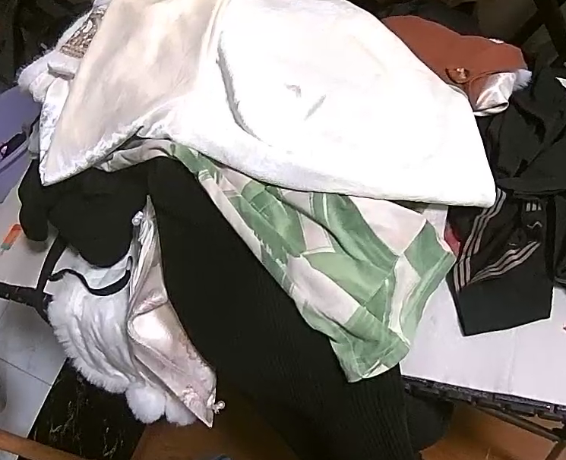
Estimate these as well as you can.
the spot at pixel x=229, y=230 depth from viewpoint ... 20.0 inches.
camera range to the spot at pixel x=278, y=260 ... 19.3 inches.
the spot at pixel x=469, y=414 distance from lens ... 36.7 inches.
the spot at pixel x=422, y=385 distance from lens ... 19.7 inches.
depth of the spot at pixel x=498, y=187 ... 22.3 inches.
